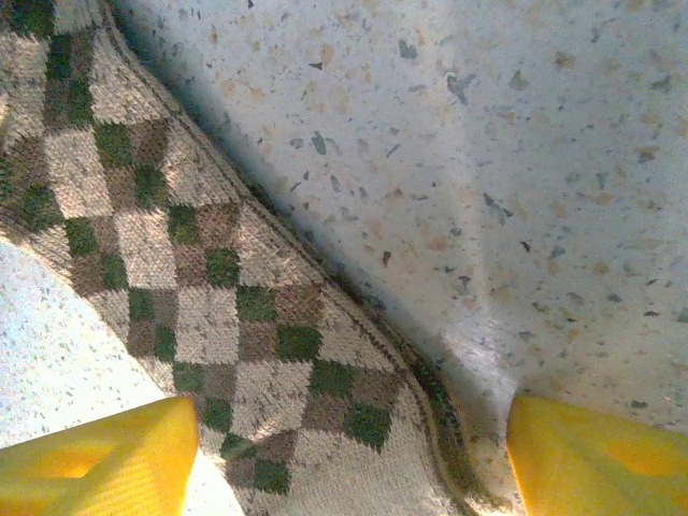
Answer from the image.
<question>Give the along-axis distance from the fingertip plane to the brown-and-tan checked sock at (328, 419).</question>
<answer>About 0.009 m.</answer>
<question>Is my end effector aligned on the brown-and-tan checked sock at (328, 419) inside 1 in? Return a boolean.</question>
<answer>True</answer>
